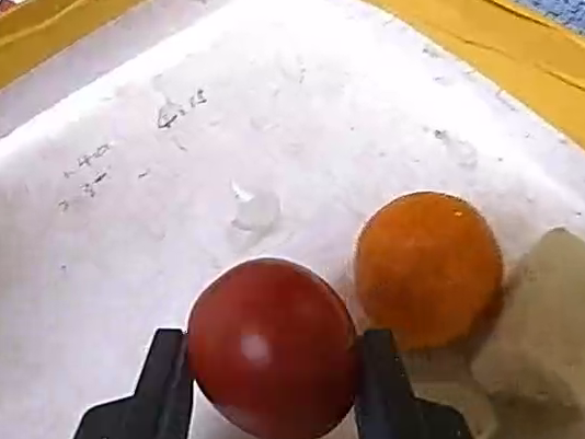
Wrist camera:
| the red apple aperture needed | 0.031 m |
